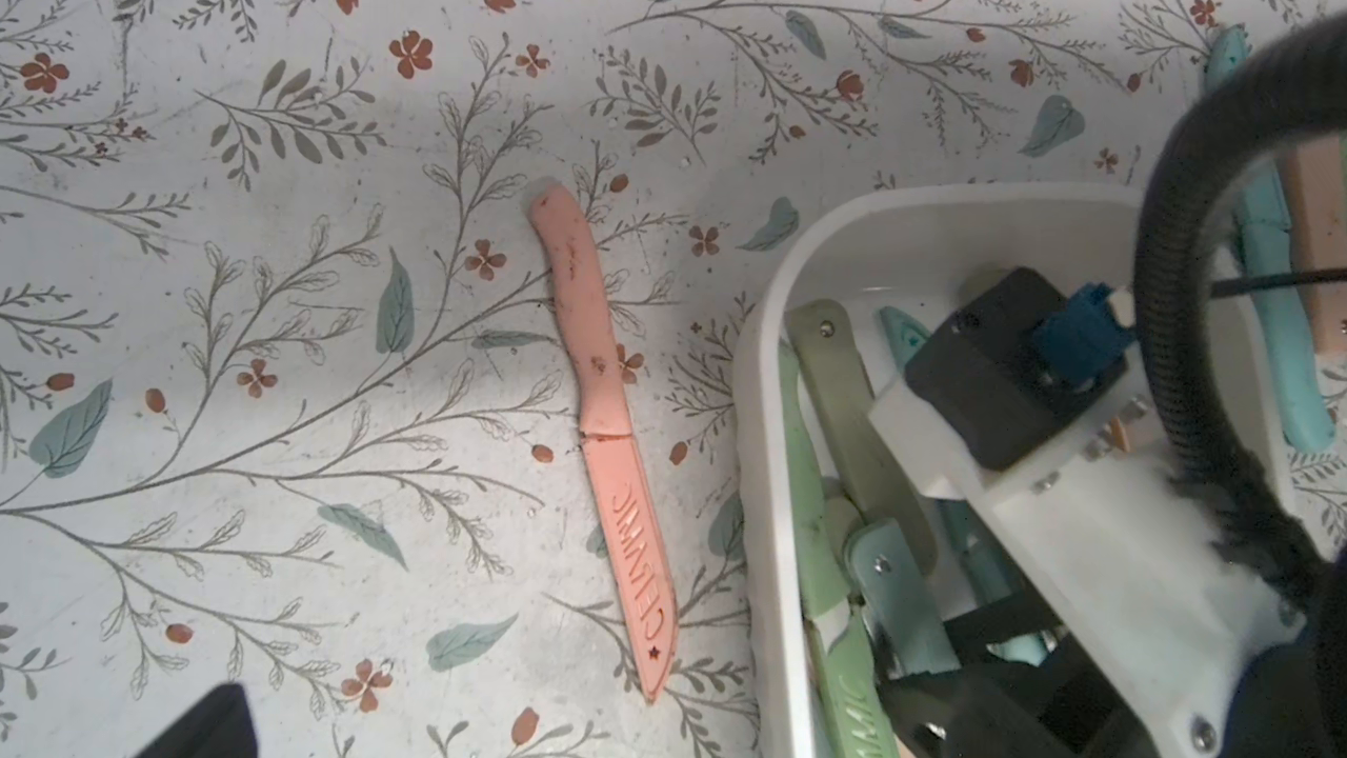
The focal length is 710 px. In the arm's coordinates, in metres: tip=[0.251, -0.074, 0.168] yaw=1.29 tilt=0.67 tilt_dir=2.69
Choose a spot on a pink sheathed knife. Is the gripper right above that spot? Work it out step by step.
Pink sheathed knife: at (636, 547)
Spot straight below the gripper: (537, 561)
Error right in the picture ~ 0.034 m
Error up in the picture ~ 0.005 m
Picture right, in the arm's axes = (cos(yaw), sin(yaw)) = (cos(1.29), sin(1.29)) = (0.277, 0.961)
Picture up, in the arm's axes = (-sin(yaw), cos(yaw)) = (-0.961, 0.277)
Move = error right * picture right + error up * picture up = 0.034 * (0.277, 0.961) + 0.005 * (-0.961, 0.277) = (0.005, 0.034) m
New position = tip + move = (0.251, -0.074) + (0.005, 0.034) = (0.256, -0.040) m
Distance to move = sqrt(0.005**2 + 0.034**2) = 0.034 m
Lined up (within 0.02 m)? 0.034 >= 0.02, so no
